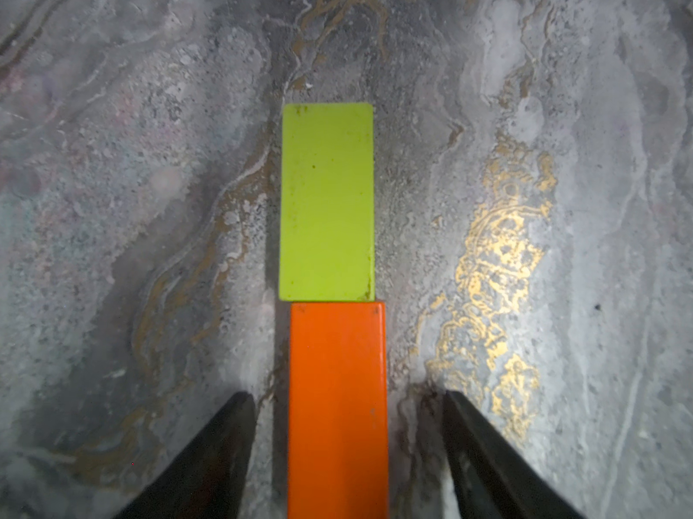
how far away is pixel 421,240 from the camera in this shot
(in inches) 3.9
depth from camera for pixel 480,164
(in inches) 3.9
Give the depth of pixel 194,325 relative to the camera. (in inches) 3.9
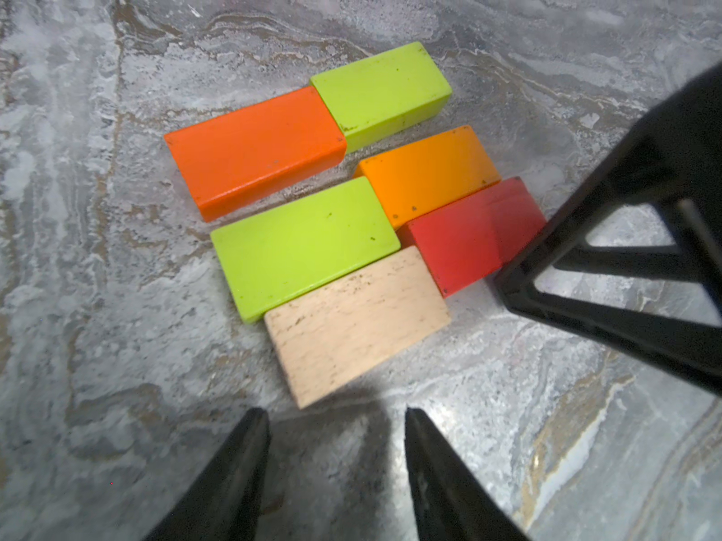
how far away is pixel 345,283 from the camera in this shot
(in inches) 3.8
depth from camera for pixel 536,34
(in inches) 6.7
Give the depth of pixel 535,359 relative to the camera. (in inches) 4.9
